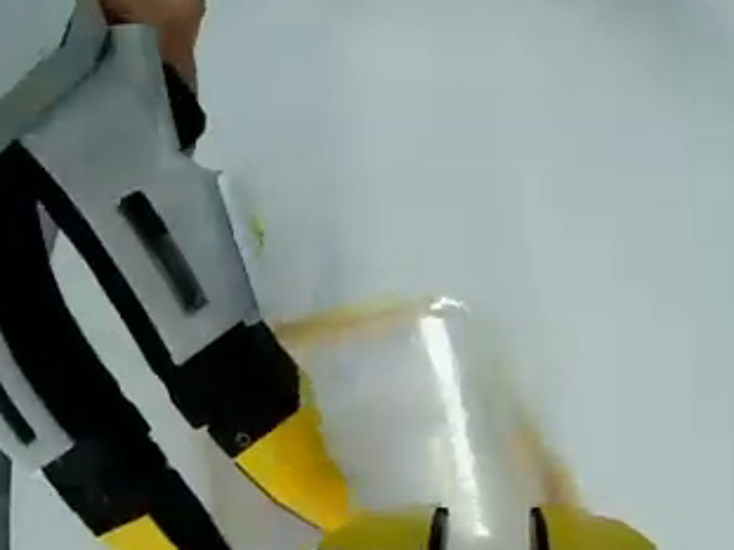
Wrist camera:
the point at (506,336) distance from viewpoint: 23.6 cm
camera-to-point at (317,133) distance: 34.9 cm
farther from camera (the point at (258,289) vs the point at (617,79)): the point at (617,79)
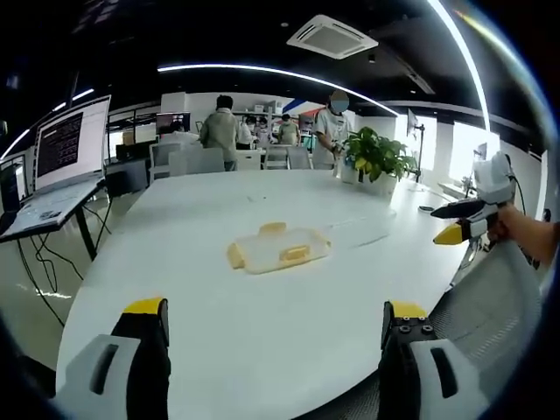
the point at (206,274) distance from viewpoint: 28.0 cm
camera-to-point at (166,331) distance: 7.4 cm
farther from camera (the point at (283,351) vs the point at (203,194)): the point at (203,194)
